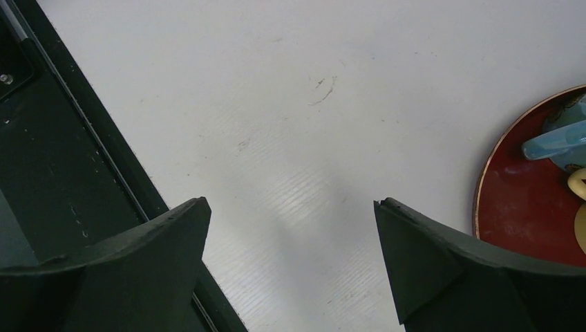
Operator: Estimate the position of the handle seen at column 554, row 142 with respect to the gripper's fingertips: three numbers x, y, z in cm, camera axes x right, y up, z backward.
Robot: (22.7, 4.1, -10.6)
